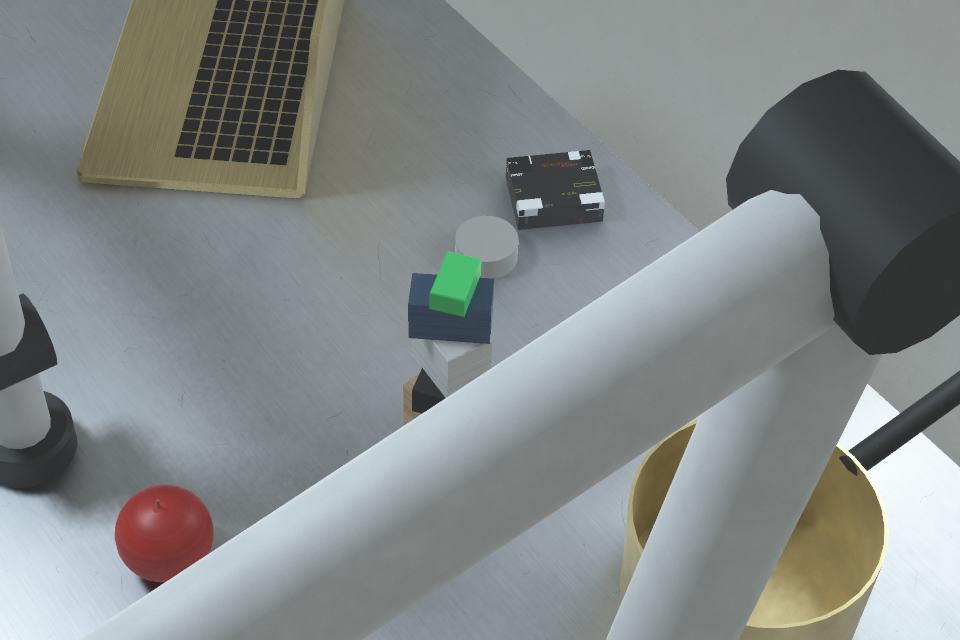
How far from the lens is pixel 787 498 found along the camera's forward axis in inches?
37.11

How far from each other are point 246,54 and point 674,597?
3.345ft

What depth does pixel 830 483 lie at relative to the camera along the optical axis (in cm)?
145.1

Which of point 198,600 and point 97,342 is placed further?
point 97,342

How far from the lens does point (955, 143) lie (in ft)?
9.788

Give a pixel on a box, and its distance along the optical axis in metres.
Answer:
(554,189), 1.720 metres

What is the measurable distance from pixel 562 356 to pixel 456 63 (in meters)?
1.108

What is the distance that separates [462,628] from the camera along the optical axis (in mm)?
1435

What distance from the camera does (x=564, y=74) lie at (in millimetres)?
3073

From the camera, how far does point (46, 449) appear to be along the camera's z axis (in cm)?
149.8

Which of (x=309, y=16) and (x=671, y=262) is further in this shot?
(x=309, y=16)

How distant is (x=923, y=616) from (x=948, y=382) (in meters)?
0.192

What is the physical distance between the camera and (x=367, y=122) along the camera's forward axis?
1817 mm

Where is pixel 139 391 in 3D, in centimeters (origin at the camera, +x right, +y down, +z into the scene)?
(-30.2, 6.3, 158.5)

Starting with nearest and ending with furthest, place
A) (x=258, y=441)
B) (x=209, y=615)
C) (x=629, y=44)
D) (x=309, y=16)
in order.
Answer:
(x=209, y=615)
(x=258, y=441)
(x=309, y=16)
(x=629, y=44)

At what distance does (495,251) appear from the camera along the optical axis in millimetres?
1671

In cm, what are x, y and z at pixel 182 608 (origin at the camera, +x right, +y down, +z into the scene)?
(-13.2, 12.8, 79.3)

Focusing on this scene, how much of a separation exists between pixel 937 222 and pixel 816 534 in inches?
29.60
